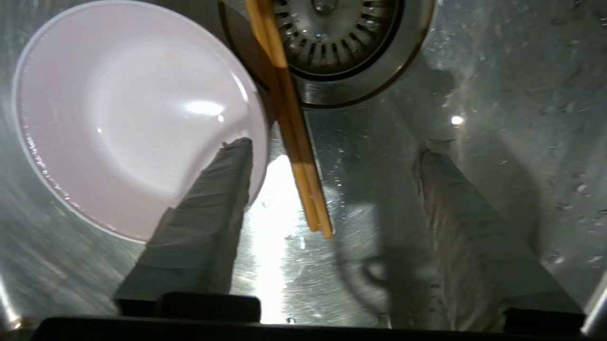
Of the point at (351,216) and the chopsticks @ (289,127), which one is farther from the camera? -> the point at (351,216)
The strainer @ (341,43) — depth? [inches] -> about 7.1 inches
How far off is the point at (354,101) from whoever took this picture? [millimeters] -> about 190 millimeters
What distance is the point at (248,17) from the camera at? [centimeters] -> about 17.2 centimeters
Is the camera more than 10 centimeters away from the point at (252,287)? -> yes
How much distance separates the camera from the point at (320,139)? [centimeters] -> about 20.0 centimeters
